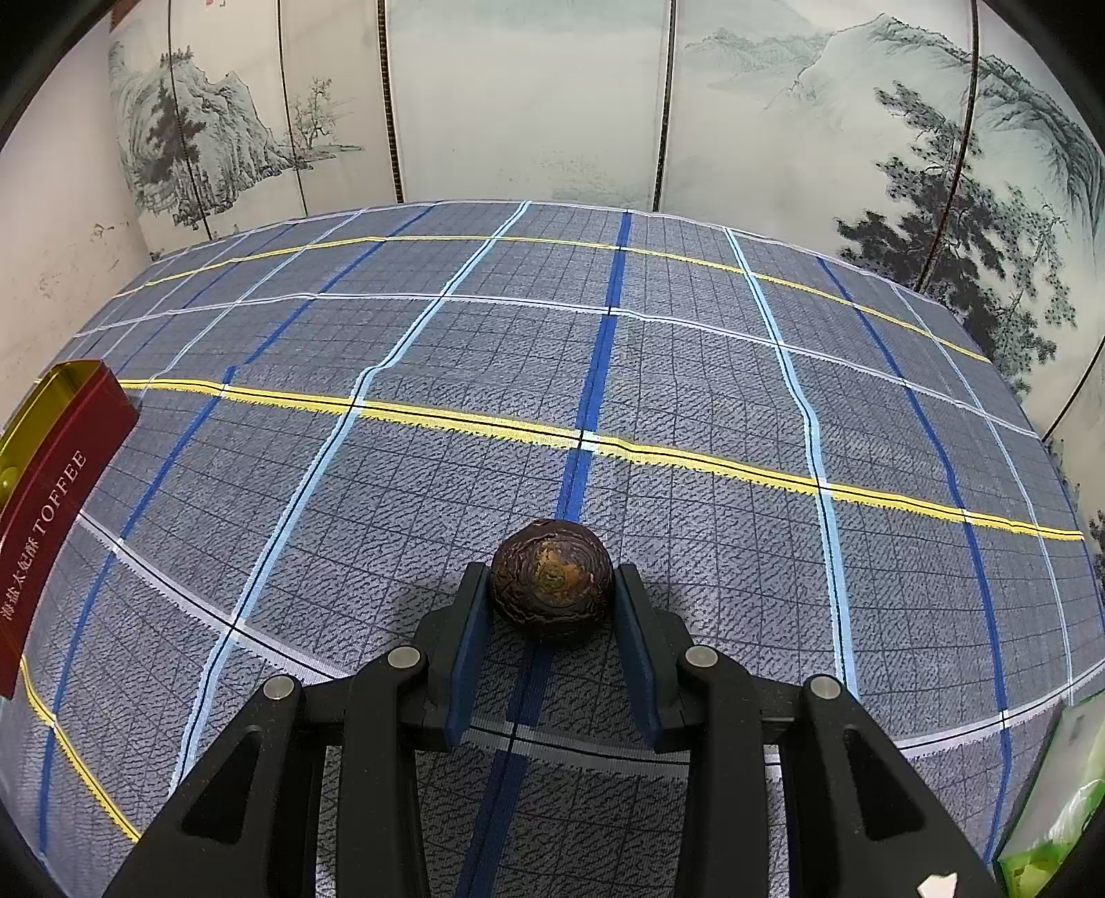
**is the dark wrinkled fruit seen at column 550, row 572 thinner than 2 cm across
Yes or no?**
No.

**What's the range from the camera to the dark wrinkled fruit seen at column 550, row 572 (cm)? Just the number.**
10.8

